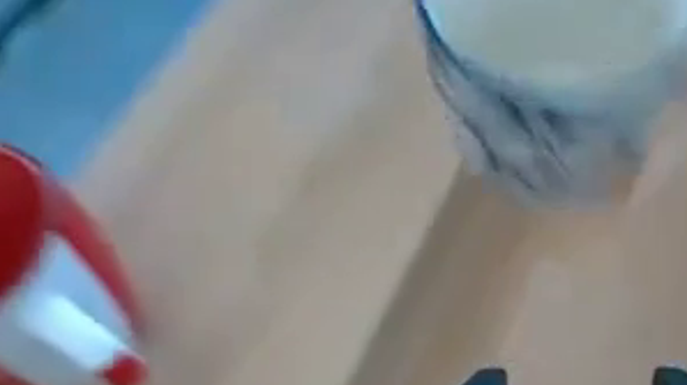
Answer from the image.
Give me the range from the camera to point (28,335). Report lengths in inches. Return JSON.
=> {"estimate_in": 12.0}
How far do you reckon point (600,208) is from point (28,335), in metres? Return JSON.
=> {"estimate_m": 0.399}
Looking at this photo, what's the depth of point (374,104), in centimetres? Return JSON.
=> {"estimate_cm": 45.0}
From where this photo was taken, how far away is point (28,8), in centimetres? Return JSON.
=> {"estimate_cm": 202.5}
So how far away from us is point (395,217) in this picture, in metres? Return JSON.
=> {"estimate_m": 0.404}
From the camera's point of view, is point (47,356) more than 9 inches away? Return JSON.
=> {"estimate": true}
